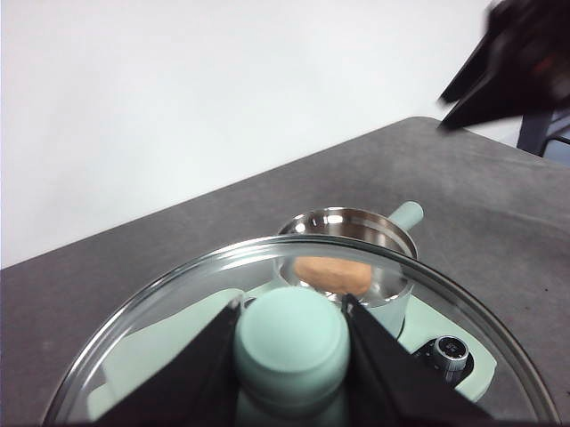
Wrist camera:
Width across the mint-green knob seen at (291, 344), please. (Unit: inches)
about 1.1 inches
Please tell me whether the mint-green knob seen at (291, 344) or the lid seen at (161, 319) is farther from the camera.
the lid
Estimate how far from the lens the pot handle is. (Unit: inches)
about 20.4 inches
